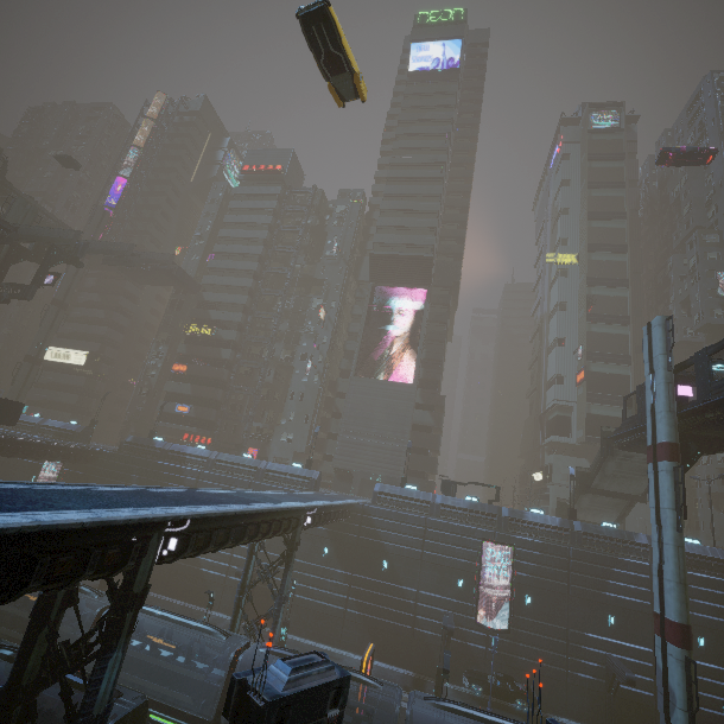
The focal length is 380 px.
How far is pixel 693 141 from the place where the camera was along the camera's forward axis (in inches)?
2515

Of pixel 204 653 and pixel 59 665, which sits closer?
pixel 59 665

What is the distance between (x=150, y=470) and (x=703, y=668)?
51493 millimetres

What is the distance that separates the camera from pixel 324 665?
9384 mm

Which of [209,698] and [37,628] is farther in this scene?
[209,698]

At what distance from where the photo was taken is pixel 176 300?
6329 cm

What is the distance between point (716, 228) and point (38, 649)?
8293 centimetres

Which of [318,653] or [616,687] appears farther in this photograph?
[616,687]

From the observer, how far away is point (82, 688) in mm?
14054

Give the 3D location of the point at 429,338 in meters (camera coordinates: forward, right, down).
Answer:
(55.55, 9.83, -3.41)

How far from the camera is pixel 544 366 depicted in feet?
207

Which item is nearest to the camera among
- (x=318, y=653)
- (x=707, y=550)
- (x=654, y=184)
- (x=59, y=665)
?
(x=318, y=653)

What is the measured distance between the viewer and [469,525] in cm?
3437

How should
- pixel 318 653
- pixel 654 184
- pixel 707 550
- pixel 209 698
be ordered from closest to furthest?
1. pixel 318 653
2. pixel 209 698
3. pixel 707 550
4. pixel 654 184

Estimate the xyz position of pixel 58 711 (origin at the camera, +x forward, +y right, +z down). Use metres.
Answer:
(14.68, -11.63, 13.40)

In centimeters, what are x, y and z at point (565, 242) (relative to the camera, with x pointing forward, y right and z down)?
(6265, 3374, -1979)

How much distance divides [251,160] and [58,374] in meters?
49.1

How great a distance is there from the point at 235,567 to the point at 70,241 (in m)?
38.9

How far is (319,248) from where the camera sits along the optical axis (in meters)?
66.5

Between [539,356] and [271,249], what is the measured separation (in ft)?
164

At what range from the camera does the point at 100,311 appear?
217ft

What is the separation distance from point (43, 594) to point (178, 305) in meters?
57.7

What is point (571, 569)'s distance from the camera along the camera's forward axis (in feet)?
103
